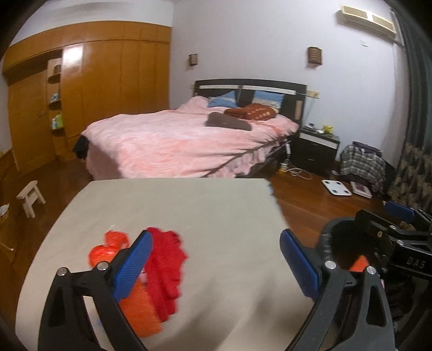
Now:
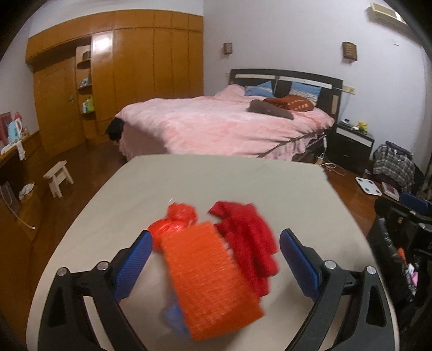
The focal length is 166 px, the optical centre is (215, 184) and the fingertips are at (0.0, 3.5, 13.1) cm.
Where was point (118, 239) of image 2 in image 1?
[73, 260]
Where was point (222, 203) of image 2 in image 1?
[151, 229]
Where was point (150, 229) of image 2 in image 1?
[90, 253]
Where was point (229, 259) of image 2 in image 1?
[141, 282]
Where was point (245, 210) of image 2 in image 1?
[161, 238]
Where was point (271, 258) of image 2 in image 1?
[173, 283]
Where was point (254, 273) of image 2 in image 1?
[161, 295]
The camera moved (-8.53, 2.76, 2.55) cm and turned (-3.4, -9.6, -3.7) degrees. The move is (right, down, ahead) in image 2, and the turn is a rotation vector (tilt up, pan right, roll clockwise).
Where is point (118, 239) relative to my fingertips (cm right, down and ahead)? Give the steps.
Same point in image 1: (73, 260)
Lens distortion: too large to triangulate
Depth ~ 22.0 cm
Right of the camera ~ -15.6 cm
Down from the camera ~ 8.9 cm
From the fingertips = (right, down, depth) - fingertips = (-15.6, 8.9, 22.0) - (0.0, 3.5, 13.1) = (-15.6, 5.4, 8.9) cm
Would the fingertips close on that exact spot? no
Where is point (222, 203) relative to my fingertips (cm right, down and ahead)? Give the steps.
Same point in image 1: (151, 229)
Lens distortion: too large to triangulate
Depth ~ 27.4 cm
Right of the camera ~ 1.1 cm
Down from the camera ~ 3.3 cm
From the fingertips = (right, down, depth) - fingertips = (1.1, 3.3, 27.4) - (0.0, 3.5, 13.1) = (1.1, -0.2, 14.3) cm
Would the fingertips close on that exact spot? no
